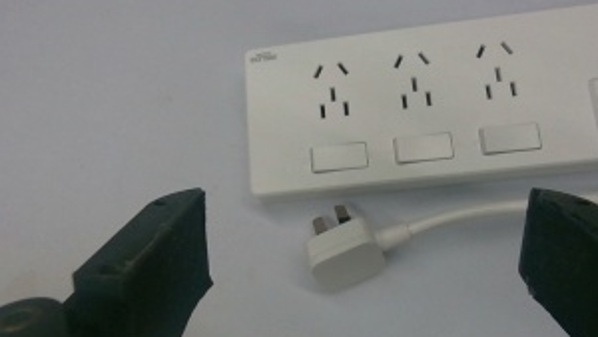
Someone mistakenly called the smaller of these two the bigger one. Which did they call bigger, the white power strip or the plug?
the plug
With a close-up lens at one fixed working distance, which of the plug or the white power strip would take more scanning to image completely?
the white power strip
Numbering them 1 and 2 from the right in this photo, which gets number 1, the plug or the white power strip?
the white power strip
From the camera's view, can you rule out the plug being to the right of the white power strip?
yes
